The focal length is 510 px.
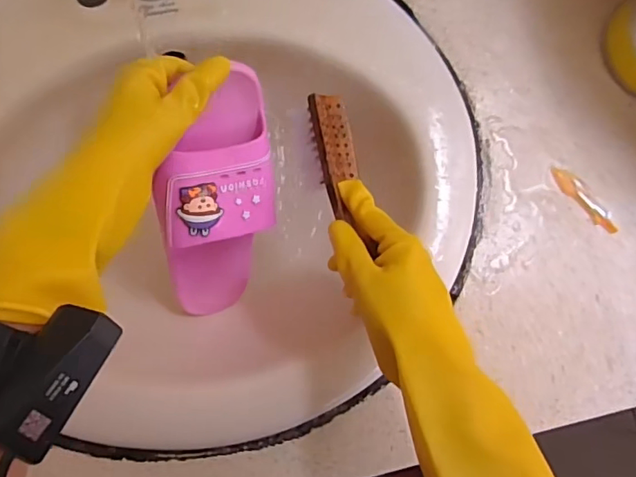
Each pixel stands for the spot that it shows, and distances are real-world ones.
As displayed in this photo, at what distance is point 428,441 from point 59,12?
443 mm

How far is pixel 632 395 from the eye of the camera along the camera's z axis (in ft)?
1.56

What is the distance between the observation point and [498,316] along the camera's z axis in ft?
1.52

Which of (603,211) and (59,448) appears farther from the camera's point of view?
(603,211)

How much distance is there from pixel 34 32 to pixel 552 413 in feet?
1.81

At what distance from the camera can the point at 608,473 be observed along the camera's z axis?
81.7 centimetres

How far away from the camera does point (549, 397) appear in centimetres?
46.2

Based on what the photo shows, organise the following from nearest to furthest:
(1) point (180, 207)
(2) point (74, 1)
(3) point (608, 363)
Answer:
(1) point (180, 207), (2) point (74, 1), (3) point (608, 363)

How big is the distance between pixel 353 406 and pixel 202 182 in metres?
0.23

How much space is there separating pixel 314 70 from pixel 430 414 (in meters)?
0.31

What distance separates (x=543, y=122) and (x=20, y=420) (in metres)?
0.48

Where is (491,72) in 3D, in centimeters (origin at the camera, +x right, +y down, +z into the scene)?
(15.8, -15.4, 49.1)

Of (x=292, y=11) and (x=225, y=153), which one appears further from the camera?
(x=292, y=11)

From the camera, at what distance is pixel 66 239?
26.1 cm

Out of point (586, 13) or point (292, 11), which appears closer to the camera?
point (292, 11)

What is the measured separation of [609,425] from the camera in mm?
804

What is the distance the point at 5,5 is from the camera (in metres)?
0.42

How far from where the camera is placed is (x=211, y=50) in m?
0.45

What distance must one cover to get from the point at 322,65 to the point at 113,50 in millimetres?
184

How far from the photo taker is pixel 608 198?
49.1cm

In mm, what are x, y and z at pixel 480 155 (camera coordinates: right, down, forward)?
(143, -74, 473)

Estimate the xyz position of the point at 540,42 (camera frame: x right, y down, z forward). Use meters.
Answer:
(0.207, -0.185, 0.505)

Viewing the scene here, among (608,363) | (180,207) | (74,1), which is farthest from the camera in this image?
(608,363)
